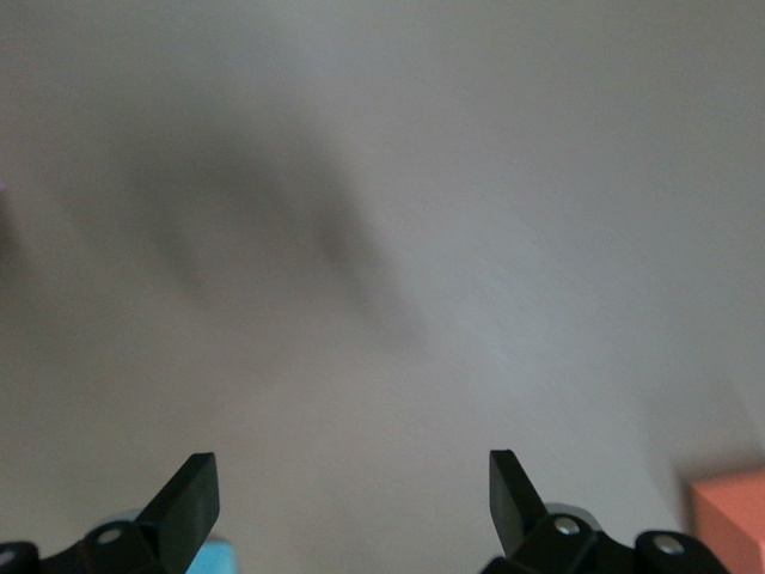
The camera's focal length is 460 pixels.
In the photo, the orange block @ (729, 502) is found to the right of the gripper.
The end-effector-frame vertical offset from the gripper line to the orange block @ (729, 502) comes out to 9.1 cm down.
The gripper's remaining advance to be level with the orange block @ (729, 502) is 11.6 cm.
